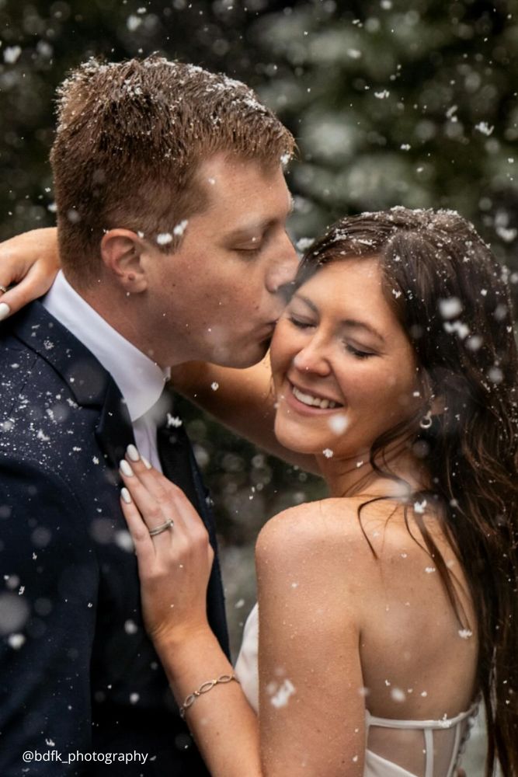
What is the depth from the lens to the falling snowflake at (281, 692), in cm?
250.8
